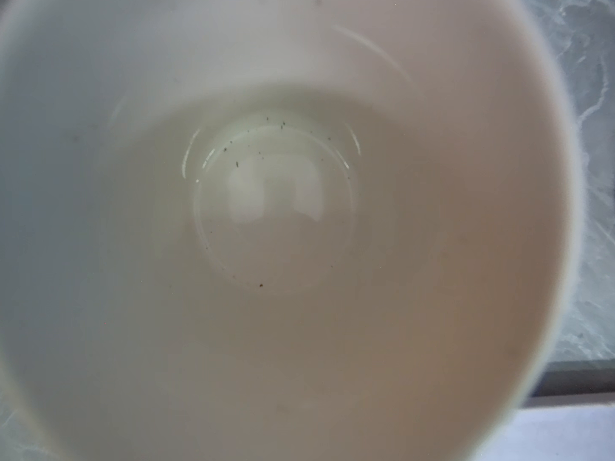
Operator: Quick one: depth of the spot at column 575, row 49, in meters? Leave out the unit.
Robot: 0.153
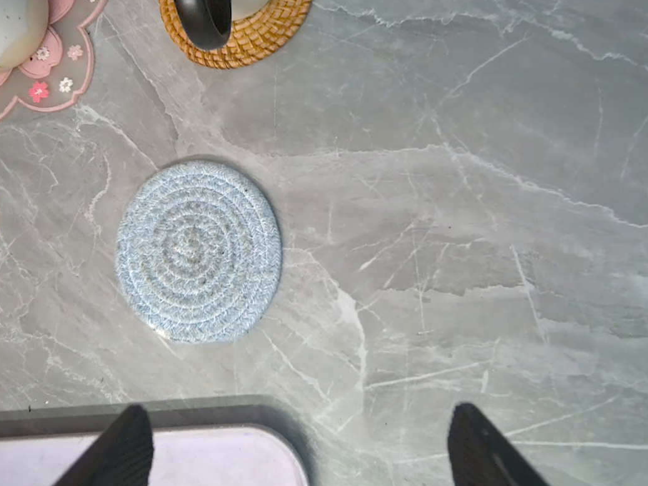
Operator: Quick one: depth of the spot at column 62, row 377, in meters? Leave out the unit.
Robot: 0.271
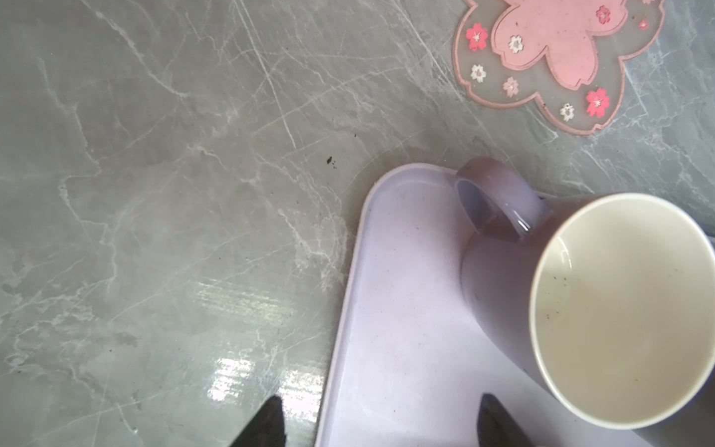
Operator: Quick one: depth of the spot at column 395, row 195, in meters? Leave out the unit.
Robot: 0.204
